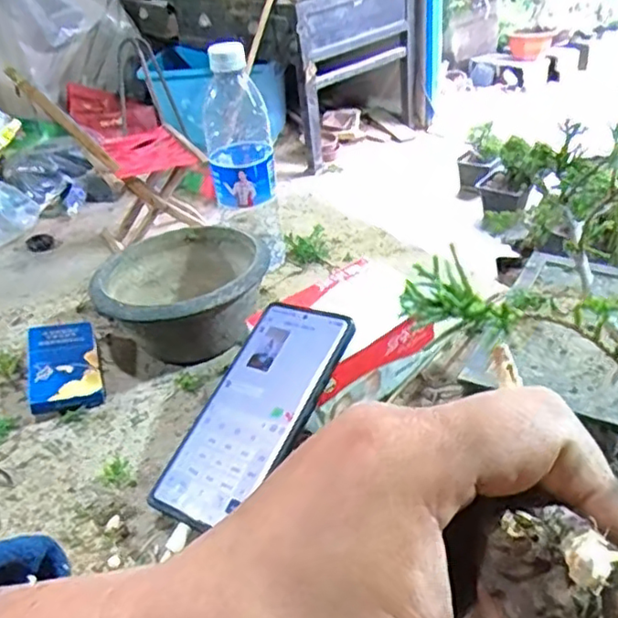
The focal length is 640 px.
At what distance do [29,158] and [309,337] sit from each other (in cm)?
207.5

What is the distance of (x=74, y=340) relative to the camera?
567 millimetres

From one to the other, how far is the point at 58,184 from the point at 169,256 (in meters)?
1.82

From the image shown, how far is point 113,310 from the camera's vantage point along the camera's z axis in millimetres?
514

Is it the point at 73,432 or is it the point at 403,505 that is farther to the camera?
the point at 73,432

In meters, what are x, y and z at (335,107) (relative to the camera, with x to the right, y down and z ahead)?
(0.107, -0.800, 2.553)

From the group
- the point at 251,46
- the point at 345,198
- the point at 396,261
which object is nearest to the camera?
the point at 396,261

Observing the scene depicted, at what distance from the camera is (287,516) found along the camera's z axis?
158 millimetres

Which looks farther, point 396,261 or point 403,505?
point 396,261

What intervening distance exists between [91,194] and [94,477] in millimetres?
2004

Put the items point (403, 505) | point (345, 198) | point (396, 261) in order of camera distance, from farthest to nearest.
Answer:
1. point (345, 198)
2. point (396, 261)
3. point (403, 505)

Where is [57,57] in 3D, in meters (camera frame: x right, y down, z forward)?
(-0.884, -0.884, 2.256)

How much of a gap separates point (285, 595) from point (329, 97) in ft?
8.23

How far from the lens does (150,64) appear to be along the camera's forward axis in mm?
2250

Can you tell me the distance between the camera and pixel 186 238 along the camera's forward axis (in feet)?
2.04

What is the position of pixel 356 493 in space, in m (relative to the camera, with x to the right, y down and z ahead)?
(0.011, 0.043, 0.152)

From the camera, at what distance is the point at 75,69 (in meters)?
2.44

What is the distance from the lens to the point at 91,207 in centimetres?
231.4

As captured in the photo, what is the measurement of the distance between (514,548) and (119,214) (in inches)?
87.10

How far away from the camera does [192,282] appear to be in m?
0.63

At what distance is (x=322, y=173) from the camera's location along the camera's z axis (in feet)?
7.61

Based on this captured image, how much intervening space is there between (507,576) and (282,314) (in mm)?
324
